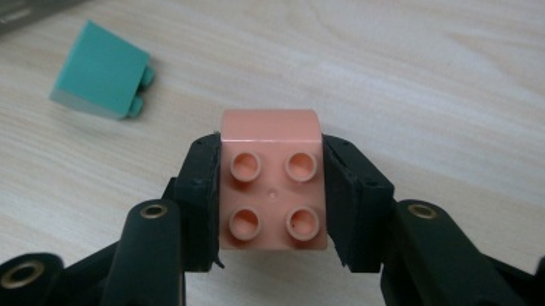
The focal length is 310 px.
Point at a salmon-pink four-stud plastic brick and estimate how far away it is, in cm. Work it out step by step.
Location: (271, 172)
Opposite edges: (273, 110), (273, 248)
Apparent span = 248 - 110 = 138 px
Physical span ~ 4.5 cm
Depth = focal length * physical span / apparent span = 310 * 4.5 / 138 = 10.1 cm
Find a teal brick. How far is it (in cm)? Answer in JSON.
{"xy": [107, 72], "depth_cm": 13.1}
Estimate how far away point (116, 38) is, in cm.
13.5
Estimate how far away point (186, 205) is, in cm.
7.4
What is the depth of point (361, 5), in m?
0.159
